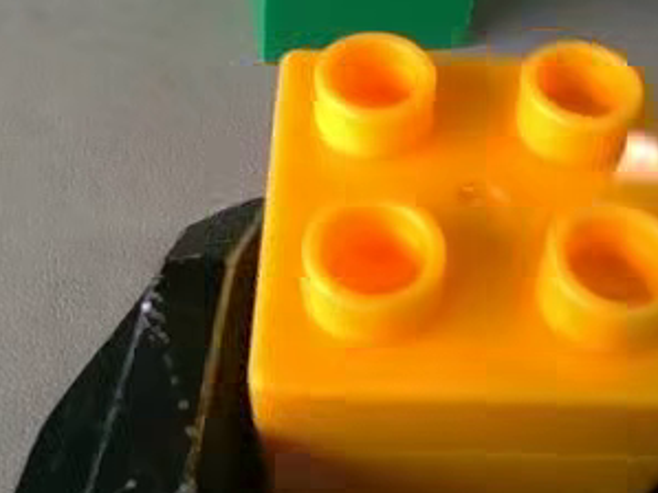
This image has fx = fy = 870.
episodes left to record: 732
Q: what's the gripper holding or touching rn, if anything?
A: The black finger looks to be up against the yellow-orange toy brick.
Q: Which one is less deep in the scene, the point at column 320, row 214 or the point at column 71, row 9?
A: The point at column 320, row 214
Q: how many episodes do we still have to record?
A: There are 732 episodes left to record.
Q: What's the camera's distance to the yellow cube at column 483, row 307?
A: 66 mm
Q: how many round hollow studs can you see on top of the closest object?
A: There are four round hollow studs in view.
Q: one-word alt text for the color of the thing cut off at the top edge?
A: Green
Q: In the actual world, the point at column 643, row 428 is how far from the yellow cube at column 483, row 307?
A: 15 mm
